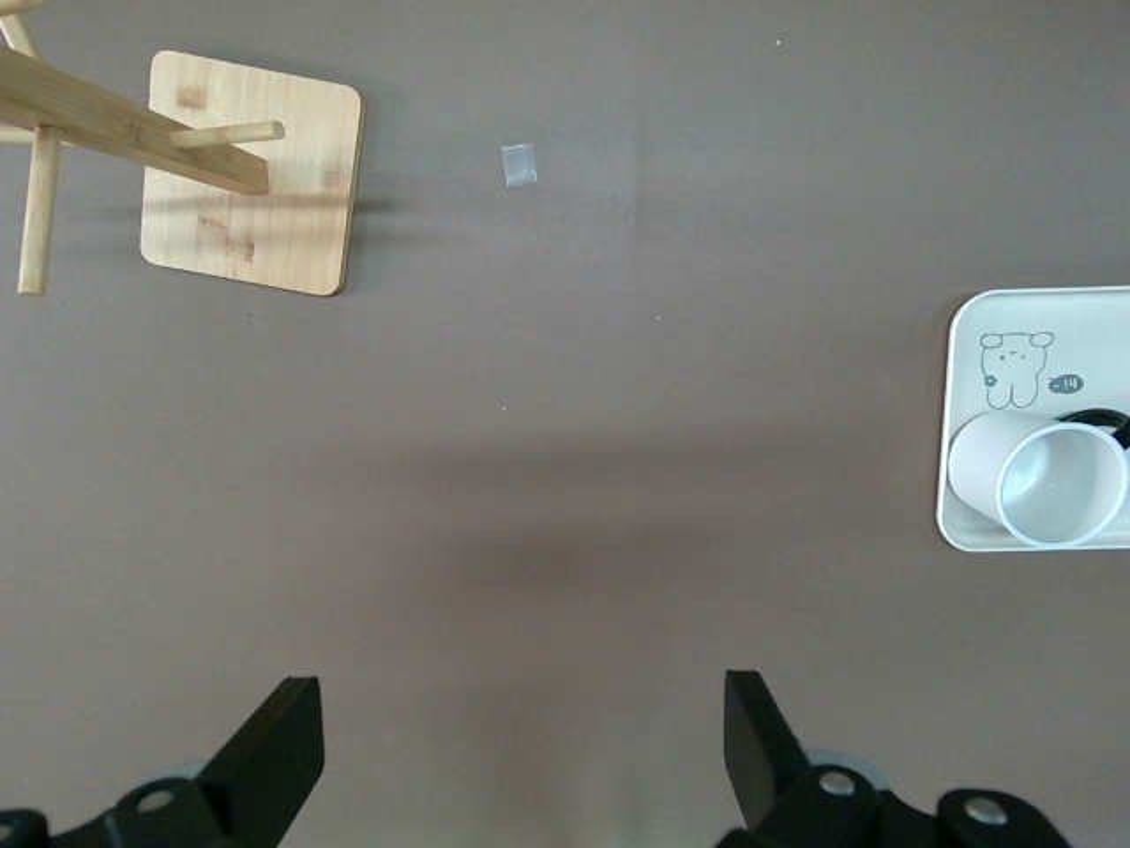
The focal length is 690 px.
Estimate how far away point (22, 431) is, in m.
0.578
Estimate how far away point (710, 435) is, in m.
0.571
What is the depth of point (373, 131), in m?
0.529
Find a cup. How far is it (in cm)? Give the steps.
Location: (1049, 477)
Endpoints: (1037, 415), (1040, 547)
Apparent size = sqrt((1040 - 1037)^2 + (547 - 415)^2) = 132 px
Actual size ≈ 9.9 cm
Depth = focal length * actual size / apparent size = 690 * 9.9 / 132 = 51.8 cm
